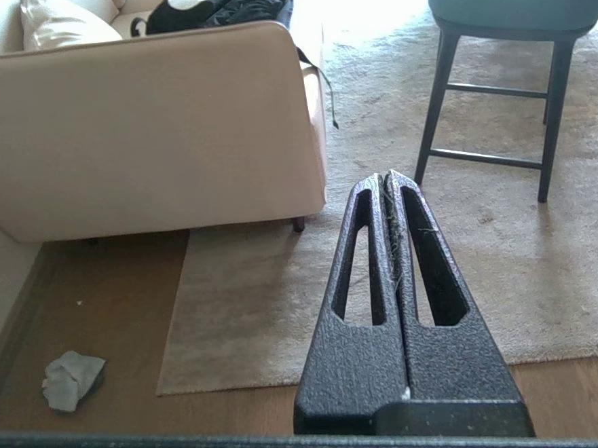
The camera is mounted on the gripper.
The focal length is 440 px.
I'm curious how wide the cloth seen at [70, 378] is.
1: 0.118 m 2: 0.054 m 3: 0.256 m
1
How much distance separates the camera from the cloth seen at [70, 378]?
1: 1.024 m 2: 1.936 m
1
